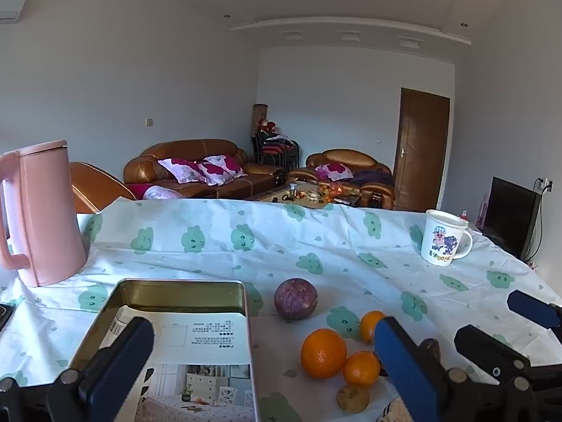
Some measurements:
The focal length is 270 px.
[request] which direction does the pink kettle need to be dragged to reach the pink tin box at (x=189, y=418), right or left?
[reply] right
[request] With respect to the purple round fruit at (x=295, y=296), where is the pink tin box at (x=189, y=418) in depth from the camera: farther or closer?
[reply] closer
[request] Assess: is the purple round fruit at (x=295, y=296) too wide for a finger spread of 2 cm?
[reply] yep
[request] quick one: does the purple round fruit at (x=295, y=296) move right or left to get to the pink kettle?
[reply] left
